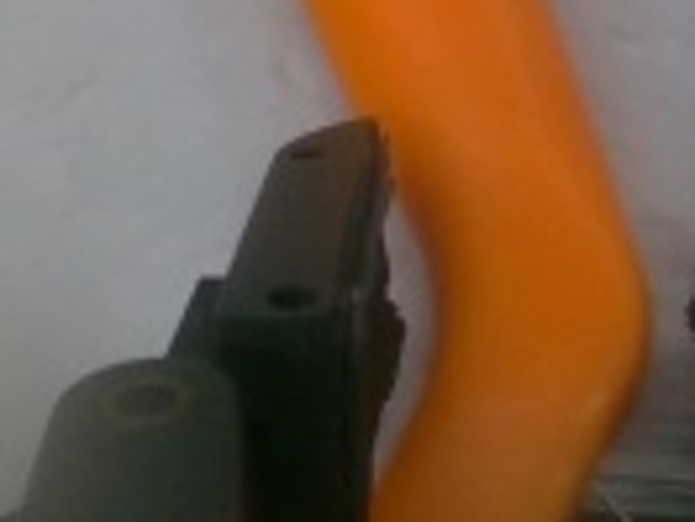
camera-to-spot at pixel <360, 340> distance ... 75 mm
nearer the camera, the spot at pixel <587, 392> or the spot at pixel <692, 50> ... the spot at pixel <587, 392>
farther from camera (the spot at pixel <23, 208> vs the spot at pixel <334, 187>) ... the spot at pixel <23, 208>
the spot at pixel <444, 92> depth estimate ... 96 mm
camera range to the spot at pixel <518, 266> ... 91 mm
